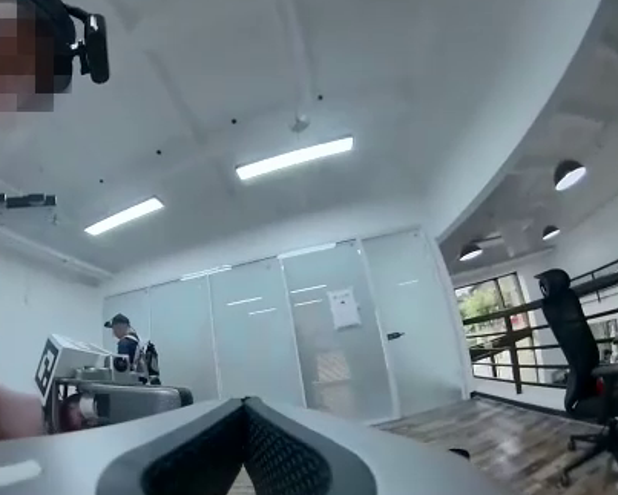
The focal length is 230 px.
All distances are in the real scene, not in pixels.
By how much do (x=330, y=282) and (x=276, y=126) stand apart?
2120 mm

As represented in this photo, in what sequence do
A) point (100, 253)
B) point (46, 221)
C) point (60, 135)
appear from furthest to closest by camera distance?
point (100, 253), point (46, 221), point (60, 135)

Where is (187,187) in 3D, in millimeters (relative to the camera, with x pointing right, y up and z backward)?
(-1769, 964, -3195)

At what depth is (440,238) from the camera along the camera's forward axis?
327.4 cm

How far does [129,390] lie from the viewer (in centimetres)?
11.4

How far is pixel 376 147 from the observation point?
3560 mm

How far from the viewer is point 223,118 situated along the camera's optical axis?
2592 millimetres

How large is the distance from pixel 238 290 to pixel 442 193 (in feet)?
9.79

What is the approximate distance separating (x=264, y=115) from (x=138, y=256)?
2.98m

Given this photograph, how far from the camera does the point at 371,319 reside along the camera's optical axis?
9.381 ft

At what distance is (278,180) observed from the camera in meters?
3.64

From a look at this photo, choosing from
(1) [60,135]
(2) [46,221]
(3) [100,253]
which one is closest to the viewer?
(1) [60,135]

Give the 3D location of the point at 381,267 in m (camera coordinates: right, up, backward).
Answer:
(0.960, -0.247, -3.146)

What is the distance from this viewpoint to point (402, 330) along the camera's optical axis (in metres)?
2.81

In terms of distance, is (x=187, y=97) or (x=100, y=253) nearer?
(x=187, y=97)

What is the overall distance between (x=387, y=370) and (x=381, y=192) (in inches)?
97.10

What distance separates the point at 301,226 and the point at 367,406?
8.279 feet

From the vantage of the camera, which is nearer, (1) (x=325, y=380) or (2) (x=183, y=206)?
(1) (x=325, y=380)

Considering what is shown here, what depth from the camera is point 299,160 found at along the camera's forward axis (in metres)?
2.41

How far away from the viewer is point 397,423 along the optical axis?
7.202 ft

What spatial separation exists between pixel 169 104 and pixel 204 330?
288.8cm

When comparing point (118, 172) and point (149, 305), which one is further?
point (149, 305)

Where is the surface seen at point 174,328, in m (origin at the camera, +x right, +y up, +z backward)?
(-1.895, -1.135, -2.787)
